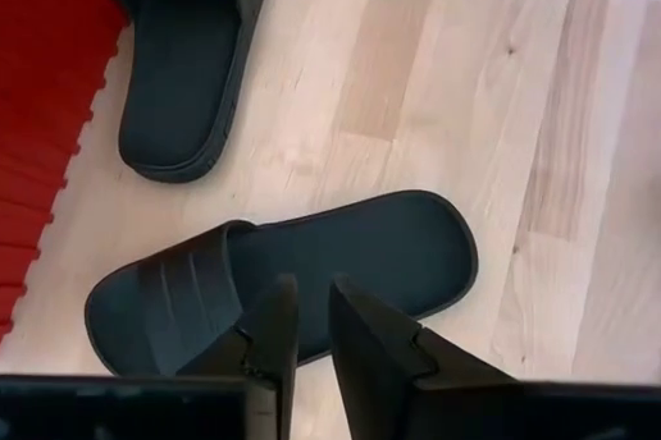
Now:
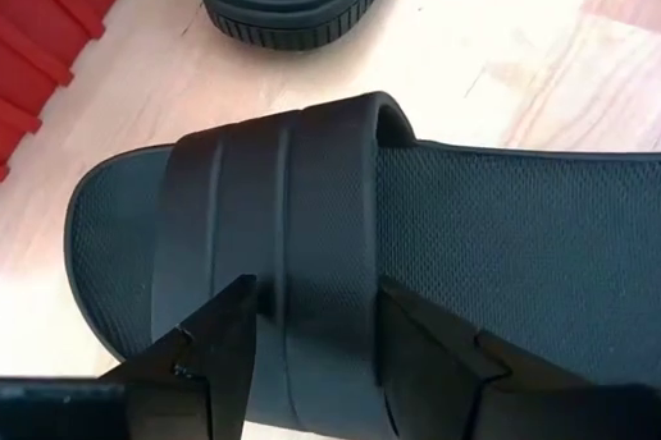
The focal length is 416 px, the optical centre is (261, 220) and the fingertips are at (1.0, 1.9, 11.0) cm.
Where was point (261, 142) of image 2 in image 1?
[181, 259]
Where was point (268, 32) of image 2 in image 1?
[172, 179]
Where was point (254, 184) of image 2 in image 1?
[183, 282]
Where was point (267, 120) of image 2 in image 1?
[180, 246]
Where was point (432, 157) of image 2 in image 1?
[263, 238]
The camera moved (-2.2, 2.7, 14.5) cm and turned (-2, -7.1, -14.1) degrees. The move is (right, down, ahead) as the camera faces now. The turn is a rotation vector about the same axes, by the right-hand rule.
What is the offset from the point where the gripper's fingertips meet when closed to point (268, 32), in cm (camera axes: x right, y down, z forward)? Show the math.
Match in image 1: (172, 179)
Lens distortion: small
Corrected for the turn = (172, 179) rotated by (2, 7.1, 14.1) degrees = (238, 151)
Disparity in y = 151 − 32 = 119 px
Pixels from centre = 151 − 220 = -69 px
Depth = (focal length × move down − pixels from centre × move ahead) ÷ disparity = (416 × 2.7 − (-69) × 14.5) ÷ 119 = (1123.2 − (-1000.5)) ÷ 119 = 2123.7 ÷ 119 = 17.8 cm
Right of the camera = (x − centre x) × depth ÷ focal length = (268 − 261) × 17.8 ÷ 416 = 0.3 cm
Down from the camera = (y − centre y) × depth ÷ focal length = (32 − 220) × 17.8 ÷ 416 = -8.0 cm
From the fingertips = (right, down, depth) − fingertips = (0.3, -8.0, 17.8) − (1.0, 1.9, 11.0) = (-0.7, -9.9, 6.8) cm
Between the fingers? no
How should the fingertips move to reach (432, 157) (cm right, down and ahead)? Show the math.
Match in image 1: (263, 238)
Lens distortion: small
Corrected for the turn = (263, 238) rotated by (2, 7.1, 14.1) degrees = (312, 230)
Disparity in x = 312 − 432 = -120 px
Pixels from centre = 312 − 261 = 51 px
Depth = (focal length × move right − pixels from centre × move ahead) ÷ disparity = (416 × (-2.2) − 51 × 14.5) ÷ (-120) = (-915.2 − 739.5) ÷ (-120) = -1654.7 ÷ (-120) = 13.8 cm
Right of the camera = (x − centre x) × depth ÷ focal length = (432 − 261) × 13.8 ÷ 416 = 5.7 cm
Down from the camera = (y − centre y) × depth ÷ focal length = (157 − 220) × 13.8 ÷ 416 = -2.1 cm
From the fingertips = (right, down, depth) − fingertips = (5.7, -2.1, 13.8) − (1.0, 1.9, 11.0) = (4.7, -4.0, 2.8) cm
Between the fingers? no
